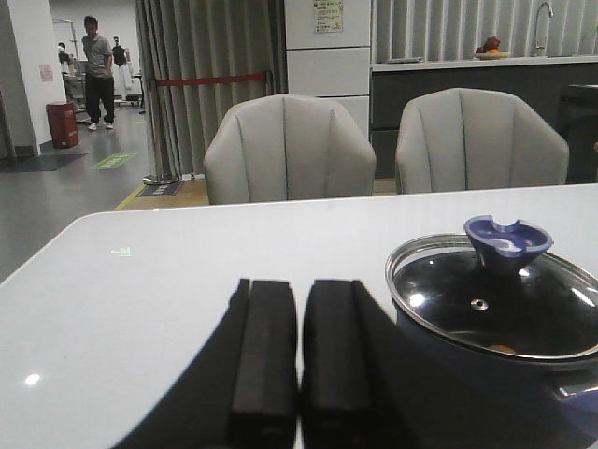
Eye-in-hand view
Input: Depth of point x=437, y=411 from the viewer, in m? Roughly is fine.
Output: 0.06 m
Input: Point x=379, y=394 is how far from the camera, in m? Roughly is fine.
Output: 0.07 m
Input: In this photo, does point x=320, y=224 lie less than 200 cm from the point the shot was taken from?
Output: yes
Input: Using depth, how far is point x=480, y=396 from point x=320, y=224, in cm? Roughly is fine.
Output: 70 cm
